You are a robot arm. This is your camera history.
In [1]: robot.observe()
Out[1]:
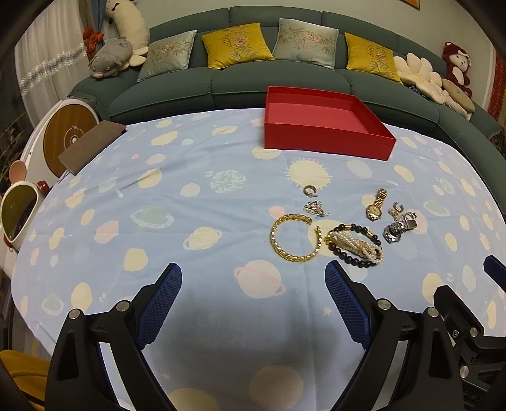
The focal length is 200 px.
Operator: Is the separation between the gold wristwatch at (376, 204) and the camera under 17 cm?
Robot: nope
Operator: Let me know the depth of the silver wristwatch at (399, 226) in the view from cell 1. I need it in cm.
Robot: The silver wristwatch at (399, 226) in the view from cell 1 lies at roughly 19.5 cm from the camera.
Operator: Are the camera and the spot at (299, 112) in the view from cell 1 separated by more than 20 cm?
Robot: yep
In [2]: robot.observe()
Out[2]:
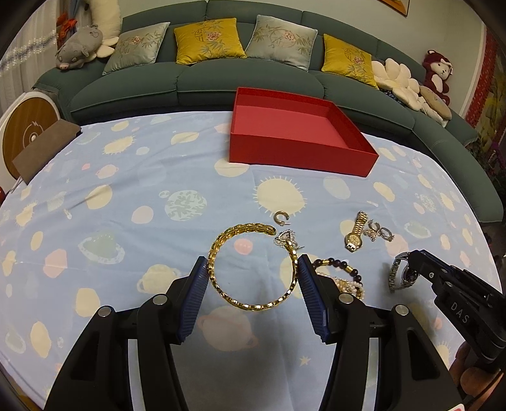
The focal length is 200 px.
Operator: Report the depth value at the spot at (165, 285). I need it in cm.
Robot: The depth of the spot at (165, 285) is 16.3 cm.
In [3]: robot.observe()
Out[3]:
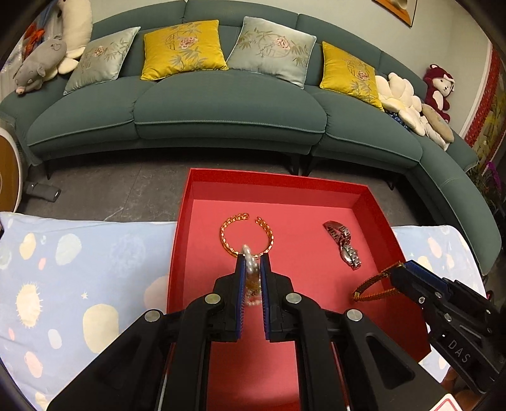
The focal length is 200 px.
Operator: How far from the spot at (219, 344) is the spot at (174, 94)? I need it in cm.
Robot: The actual distance between the spot at (174, 94) and the spot at (219, 344) is close to 70.4 cm.
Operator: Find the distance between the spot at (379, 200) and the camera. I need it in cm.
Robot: The distance between the camera and the spot at (379, 200) comes out to 96.2 cm.
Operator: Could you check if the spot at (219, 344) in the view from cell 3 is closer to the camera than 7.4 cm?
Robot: nope
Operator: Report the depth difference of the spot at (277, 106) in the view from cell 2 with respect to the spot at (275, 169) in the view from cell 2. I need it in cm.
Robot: From the viewpoint, the spot at (277, 106) in the view from cell 2 is farther than the spot at (275, 169) in the view from cell 2 by approximately 15.3 cm.
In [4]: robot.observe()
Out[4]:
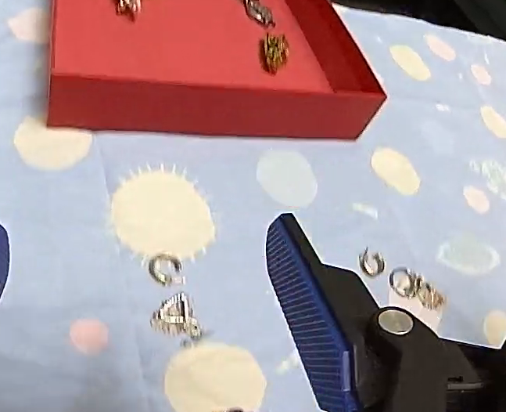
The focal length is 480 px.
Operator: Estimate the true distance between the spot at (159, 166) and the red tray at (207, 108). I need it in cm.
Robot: The segment joining the spot at (159, 166) and the red tray at (207, 108) has a length of 4.8 cm.
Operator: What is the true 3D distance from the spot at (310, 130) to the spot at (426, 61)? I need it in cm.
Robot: The real-world distance between the spot at (310, 130) and the spot at (426, 61) is approximately 23.4 cm.
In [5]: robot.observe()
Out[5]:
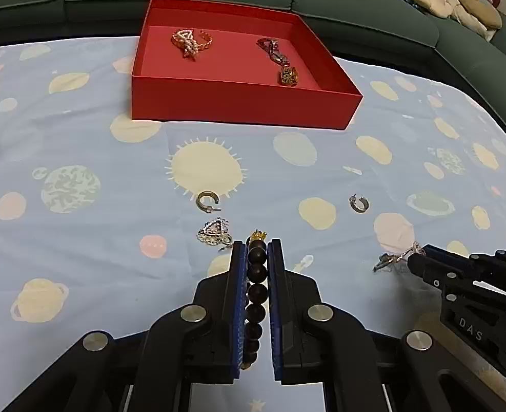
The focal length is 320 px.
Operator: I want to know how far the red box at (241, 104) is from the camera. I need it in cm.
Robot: Measured from the camera, the red box at (241, 104) is 29.6 cm away.
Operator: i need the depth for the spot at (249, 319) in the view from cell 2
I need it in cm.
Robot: The spot at (249, 319) in the view from cell 2 lies at roughly 15.4 cm from the camera.
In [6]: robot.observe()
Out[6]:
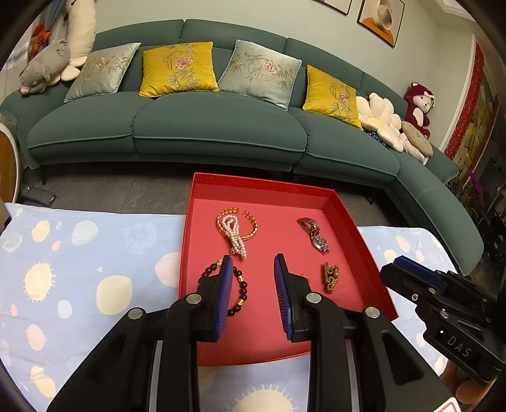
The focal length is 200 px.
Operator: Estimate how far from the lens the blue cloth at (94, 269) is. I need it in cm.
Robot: Relative to the camera, the blue cloth at (94, 269) sits at a depth of 17.1 cm.
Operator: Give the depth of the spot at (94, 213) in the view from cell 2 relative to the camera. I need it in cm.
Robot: Looking through the camera, the spot at (94, 213) in the view from cell 2 is about 20.2 cm away.
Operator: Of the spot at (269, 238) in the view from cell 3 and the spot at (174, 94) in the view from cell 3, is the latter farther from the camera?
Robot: yep
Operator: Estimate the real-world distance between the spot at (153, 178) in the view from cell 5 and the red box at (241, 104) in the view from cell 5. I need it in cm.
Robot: Taking depth into account, the spot at (153, 178) in the view from cell 5 and the red box at (241, 104) in the view from cell 5 are 11.3 cm apart.
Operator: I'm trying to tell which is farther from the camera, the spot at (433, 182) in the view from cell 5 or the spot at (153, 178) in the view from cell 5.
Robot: Of the pair the spot at (433, 182) in the view from cell 5 and the spot at (153, 178) in the view from cell 5, the one farther out is the spot at (433, 182) in the view from cell 5.
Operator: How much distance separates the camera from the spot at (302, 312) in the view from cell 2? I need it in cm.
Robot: In camera coordinates, the spot at (302, 312) in the view from cell 2 has a depth of 16.1 cm.
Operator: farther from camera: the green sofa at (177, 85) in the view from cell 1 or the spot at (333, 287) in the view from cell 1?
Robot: Seen from the camera, of the green sofa at (177, 85) in the view from cell 1 and the spot at (333, 287) in the view from cell 1 the further one is the green sofa at (177, 85) in the view from cell 1.
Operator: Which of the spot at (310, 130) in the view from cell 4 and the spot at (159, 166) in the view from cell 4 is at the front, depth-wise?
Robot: Between the spot at (310, 130) in the view from cell 4 and the spot at (159, 166) in the view from cell 4, the one that comes first in depth is the spot at (159, 166) in the view from cell 4.
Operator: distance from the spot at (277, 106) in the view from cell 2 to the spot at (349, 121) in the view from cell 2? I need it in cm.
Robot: The straight-line distance between the spot at (277, 106) in the view from cell 2 and the spot at (349, 121) in the view from cell 2 is 17.5 cm.
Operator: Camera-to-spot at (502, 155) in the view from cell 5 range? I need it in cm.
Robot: From where the picture was taken, the spot at (502, 155) in the view from cell 5 is about 44.4 cm away.
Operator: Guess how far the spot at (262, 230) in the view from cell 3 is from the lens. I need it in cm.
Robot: Looking through the camera, the spot at (262, 230) in the view from cell 3 is about 22.5 cm away.
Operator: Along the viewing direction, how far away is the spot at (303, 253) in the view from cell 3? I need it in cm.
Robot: Along the camera's viewing axis, the spot at (303, 253) in the view from cell 3 is 21.6 cm out.
